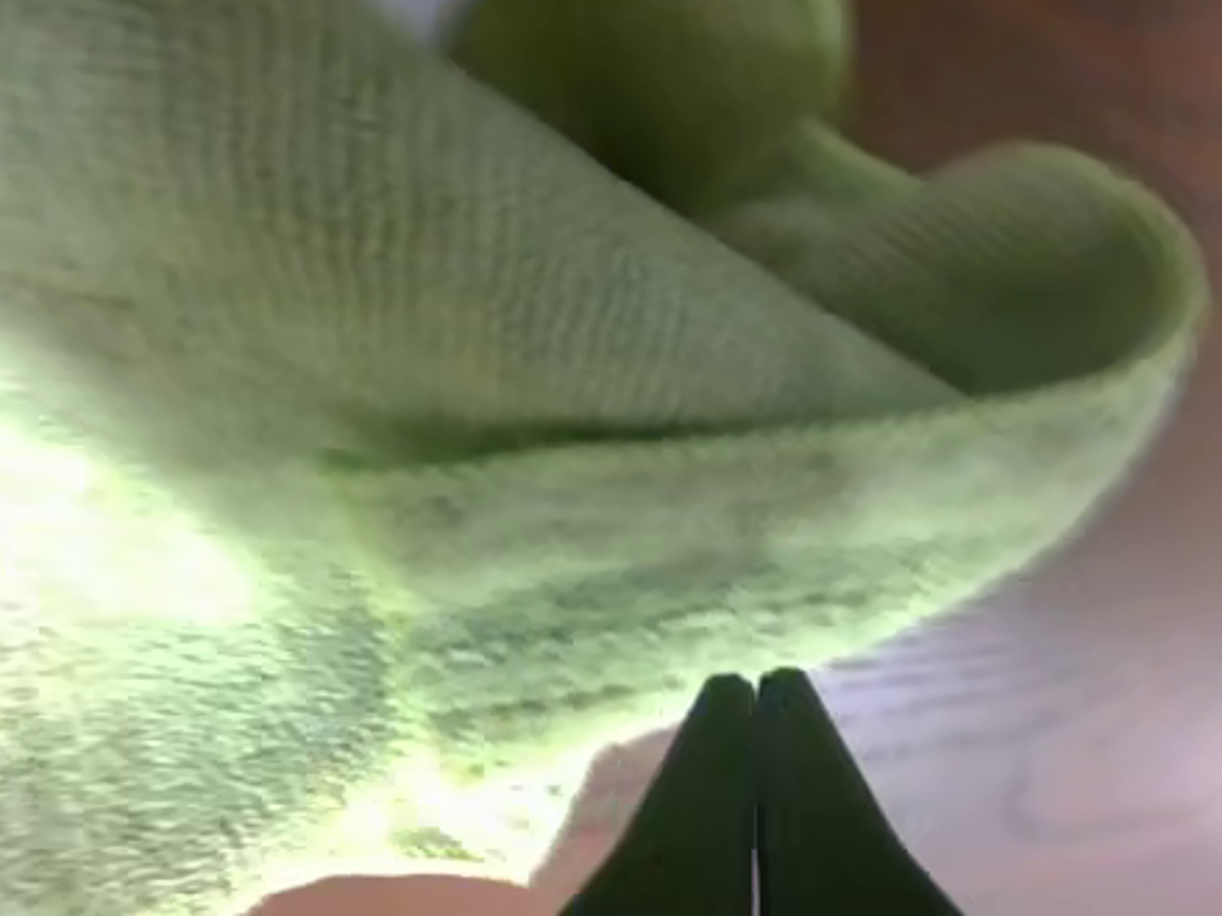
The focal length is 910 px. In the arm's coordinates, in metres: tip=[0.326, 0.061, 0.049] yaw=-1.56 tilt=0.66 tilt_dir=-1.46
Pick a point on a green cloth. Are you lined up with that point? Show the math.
Green cloth: at (413, 432)
Going straight down, the gripper lands at: (625, 634)
Error right in the picture ≈ -0.021 m
Error up in the picture ≈ 0.029 m
Picture right, in the arm's axes = (cos(yaw), sin(yaw)) = (cos(-1.56), sin(-1.56)) = (0.011, -1.000)
Picture up, in the arm's axes = (-sin(yaw), cos(yaw)) = (1.000, 0.011)
Move = error right * picture right + error up * picture up = -0.021 * (0.011, -1.000) + 0.029 * (1.000, 0.011) = (0.029, 0.021) m
New position = tip + move = (0.326, 0.061) + (0.029, 0.021) = (0.355, 0.082) m
Length of the move = sqrt(0.029^2 + 0.021^2) = 0.036 m
Lined up (within 0.02 m)? 0.036 >= 0.02, so no
